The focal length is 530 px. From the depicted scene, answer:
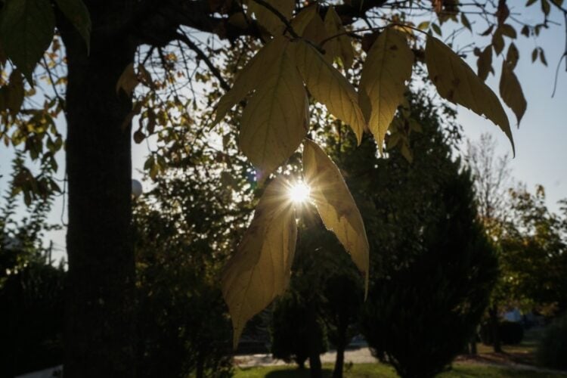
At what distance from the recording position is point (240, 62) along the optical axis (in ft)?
22.0

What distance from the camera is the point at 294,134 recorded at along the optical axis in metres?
0.61

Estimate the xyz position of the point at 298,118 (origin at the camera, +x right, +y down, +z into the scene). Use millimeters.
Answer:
(18, -82, 615)

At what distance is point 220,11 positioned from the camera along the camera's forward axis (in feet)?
9.64

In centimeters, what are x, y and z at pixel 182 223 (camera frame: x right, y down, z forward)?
(-156, 53, 826)

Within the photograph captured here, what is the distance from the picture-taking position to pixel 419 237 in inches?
472

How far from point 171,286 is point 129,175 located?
3.65 meters

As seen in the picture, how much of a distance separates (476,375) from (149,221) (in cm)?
1238

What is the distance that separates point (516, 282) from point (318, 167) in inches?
1034

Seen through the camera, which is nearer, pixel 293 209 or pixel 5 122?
pixel 293 209

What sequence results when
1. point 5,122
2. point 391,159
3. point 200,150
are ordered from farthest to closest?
point 391,159, point 200,150, point 5,122

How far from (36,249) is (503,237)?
22.0 meters

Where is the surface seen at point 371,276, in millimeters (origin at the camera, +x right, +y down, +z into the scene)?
(1749, 1734, 10578)

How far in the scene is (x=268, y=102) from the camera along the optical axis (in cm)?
62

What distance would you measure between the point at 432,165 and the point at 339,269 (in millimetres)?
2644

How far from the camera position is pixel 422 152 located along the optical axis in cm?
977

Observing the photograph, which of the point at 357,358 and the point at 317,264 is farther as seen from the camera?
the point at 357,358

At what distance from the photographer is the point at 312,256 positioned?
328 inches

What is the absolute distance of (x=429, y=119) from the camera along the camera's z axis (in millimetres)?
9656

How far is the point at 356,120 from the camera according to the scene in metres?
0.75

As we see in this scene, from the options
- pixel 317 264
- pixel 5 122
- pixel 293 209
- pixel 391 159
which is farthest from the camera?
pixel 391 159

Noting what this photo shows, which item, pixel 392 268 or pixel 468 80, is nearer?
pixel 468 80

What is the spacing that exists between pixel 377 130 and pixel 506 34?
2.13 meters
